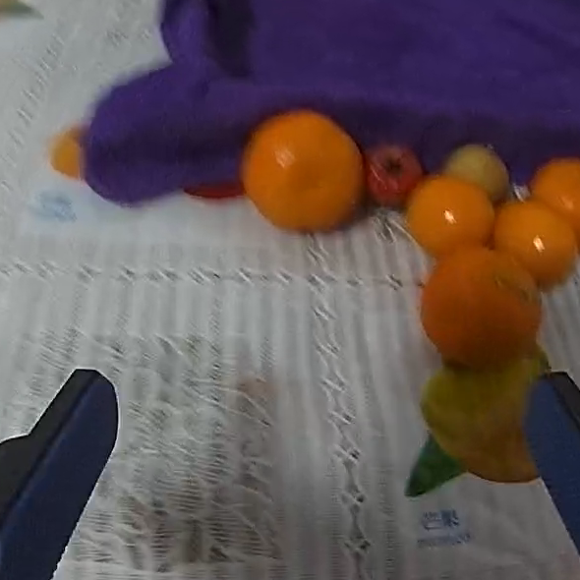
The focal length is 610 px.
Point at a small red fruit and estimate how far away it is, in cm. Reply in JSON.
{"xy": [393, 171], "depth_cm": 22.4}
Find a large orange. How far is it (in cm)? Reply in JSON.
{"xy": [574, 189], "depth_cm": 22.8}
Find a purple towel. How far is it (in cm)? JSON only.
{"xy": [432, 42], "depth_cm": 32.5}
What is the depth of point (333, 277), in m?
0.21
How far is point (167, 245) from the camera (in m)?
0.21
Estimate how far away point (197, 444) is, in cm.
16.1
